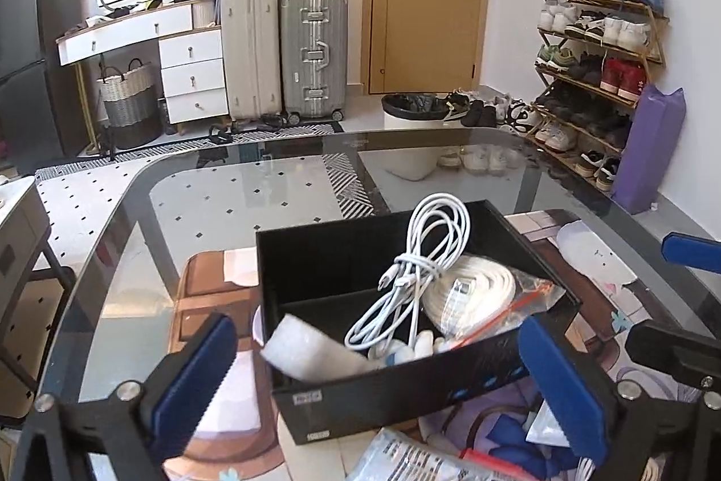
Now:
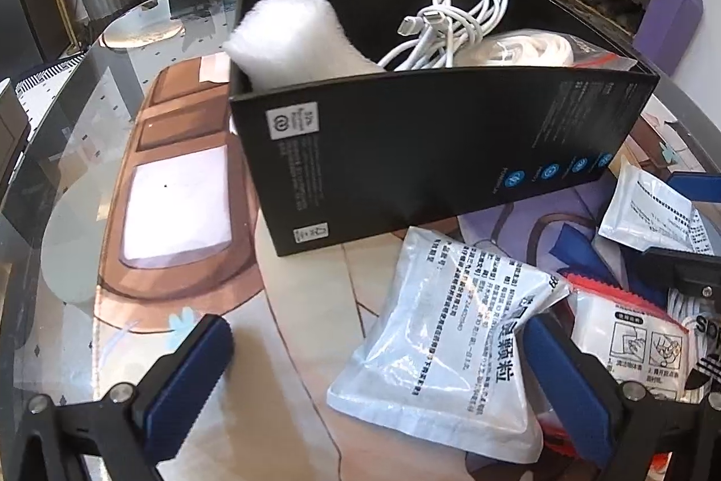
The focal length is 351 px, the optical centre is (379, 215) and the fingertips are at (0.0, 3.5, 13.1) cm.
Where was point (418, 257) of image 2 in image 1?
[379, 449]
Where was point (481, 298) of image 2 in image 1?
[413, 479]
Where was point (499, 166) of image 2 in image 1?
[445, 391]
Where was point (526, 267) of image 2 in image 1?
[447, 462]
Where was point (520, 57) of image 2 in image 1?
[474, 290]
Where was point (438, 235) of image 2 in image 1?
[396, 435]
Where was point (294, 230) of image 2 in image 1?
[307, 434]
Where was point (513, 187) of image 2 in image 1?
[460, 397]
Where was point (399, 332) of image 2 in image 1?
out of view
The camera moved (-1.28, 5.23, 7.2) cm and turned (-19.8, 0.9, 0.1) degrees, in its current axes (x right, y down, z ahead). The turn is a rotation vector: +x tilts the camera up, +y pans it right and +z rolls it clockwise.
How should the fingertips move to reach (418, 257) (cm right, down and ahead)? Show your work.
In image 1: (379, 449)
Lens distortion: too large to triangulate
Estimated depth ~ 12.6 cm
Right of the camera = (x - centre x) * depth / focal length = (418 - 379) * 12.6 / 351 = 1.4 cm
Down from the camera = (y - centre y) * depth / focal length = (257 - 215) * 12.6 / 351 = 1.5 cm
Offset = (right, down, depth) - fingertips = (1.4, 1.5, 12.6) - (0.0, 3.5, 13.1) = (1.4, -2.0, -0.5) cm
Would closing now pinch that exact spot? no
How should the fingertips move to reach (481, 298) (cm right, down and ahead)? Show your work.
In image 1: (413, 479)
Lens distortion: too large to triangulate
Estimated depth ~ 11.2 cm
Right of the camera ~ 3.4 cm
Down from the camera ~ 2.8 cm
Offset = (right, down, depth) - fingertips = (3.4, 2.8, 11.2) - (0.0, 3.5, 13.1) = (3.4, -0.7, -1.9) cm
Would closing now pinch that exact spot? maybe
